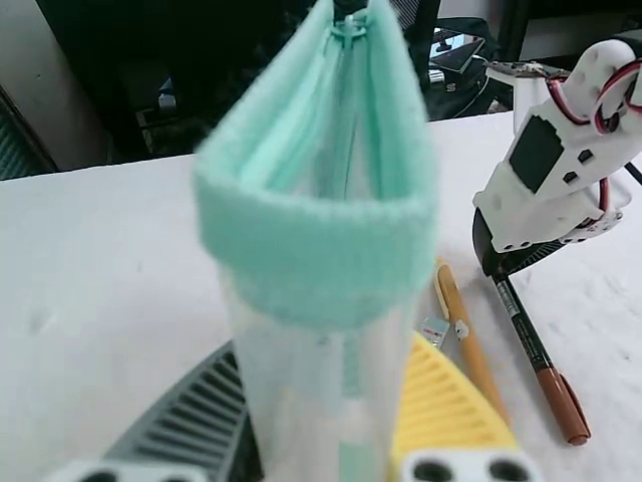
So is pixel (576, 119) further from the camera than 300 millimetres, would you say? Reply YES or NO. NO
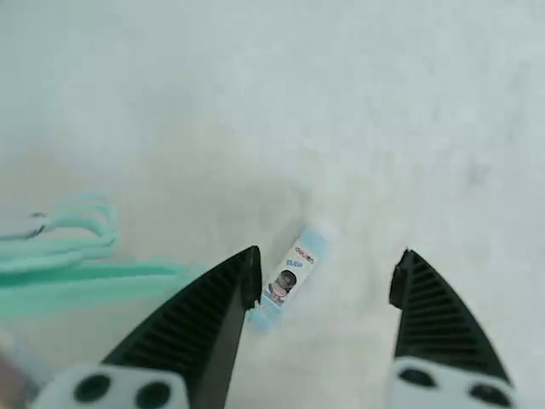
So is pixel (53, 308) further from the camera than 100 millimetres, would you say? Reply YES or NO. YES
